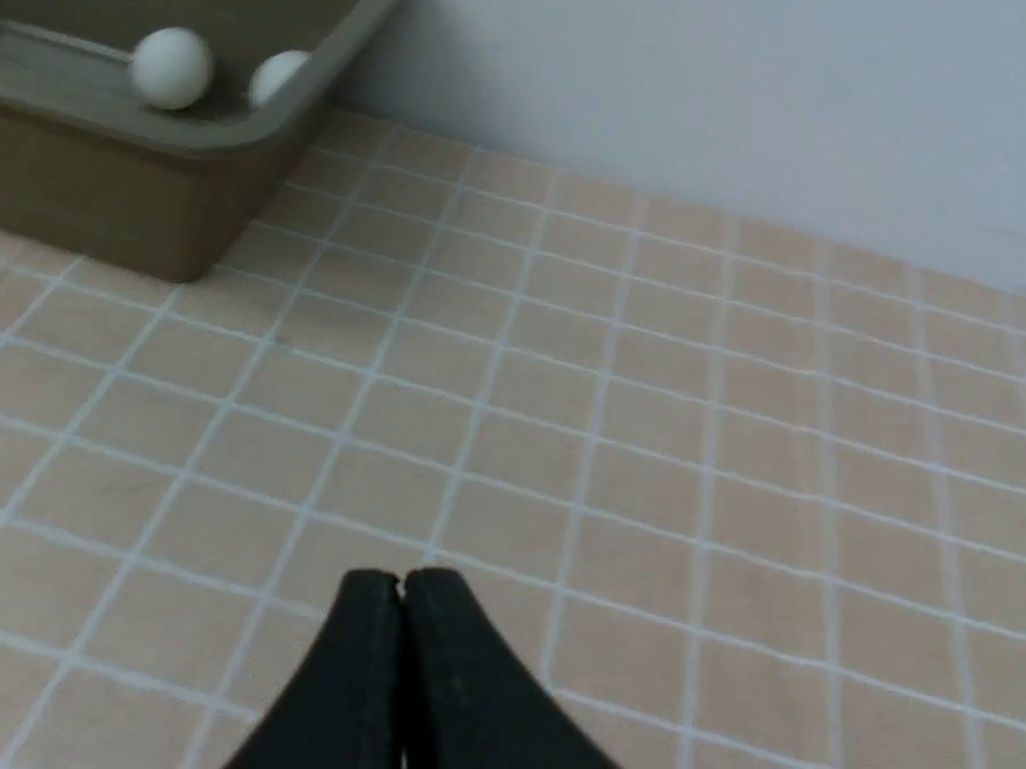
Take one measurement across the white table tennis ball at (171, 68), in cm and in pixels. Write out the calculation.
Actual span ≈ 4.3 cm
Edge pixels: (129, 68), (212, 68)
Span in pixels = 212 - 129 = 83 px
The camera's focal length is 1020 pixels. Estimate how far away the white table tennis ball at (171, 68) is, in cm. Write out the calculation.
Depth = focal length * actual span / span in pixels = 1020 * 4.3 / 83 = 52.8 cm
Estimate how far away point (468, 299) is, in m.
0.474
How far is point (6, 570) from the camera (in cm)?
33.7
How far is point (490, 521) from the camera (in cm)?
37.9
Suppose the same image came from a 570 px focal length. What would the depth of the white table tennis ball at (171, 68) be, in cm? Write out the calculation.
Depth = focal length * actual span / span in pixels = 570 * 4.3 / 83 = 29.5 cm
